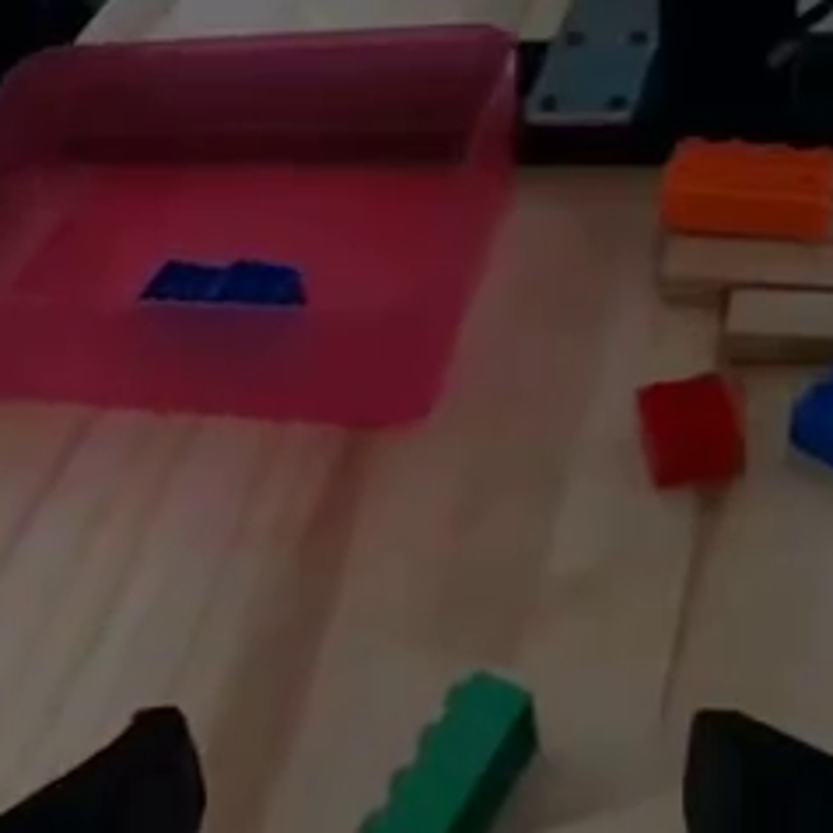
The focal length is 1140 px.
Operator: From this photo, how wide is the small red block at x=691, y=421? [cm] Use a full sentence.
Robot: The real-world width of the small red block at x=691, y=421 is close to 3.3 centimetres.
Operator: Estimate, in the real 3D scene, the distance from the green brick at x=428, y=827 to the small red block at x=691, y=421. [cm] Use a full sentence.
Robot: The direct distance between the green brick at x=428, y=827 and the small red block at x=691, y=421 works out to 17.6 centimetres.
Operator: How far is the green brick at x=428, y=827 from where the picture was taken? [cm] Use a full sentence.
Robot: By my estimate, the green brick at x=428, y=827 is 30.9 centimetres from the camera.
